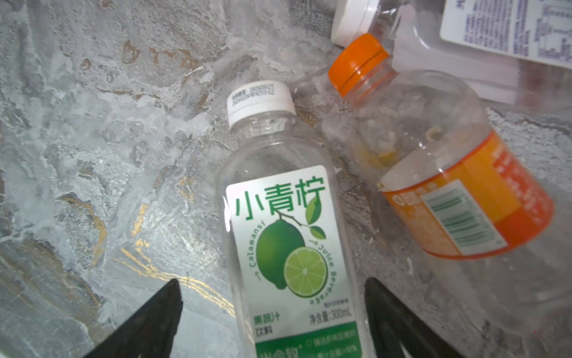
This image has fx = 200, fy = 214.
To slide the white label at (x=489, y=29) toward the green lime label at (x=281, y=208), which way do I push it, left or right, from the camera's view? Left
To push the white label at (x=489, y=29) off the farther of the photo's left and right edges, which side of it do I poke, left or right? Right
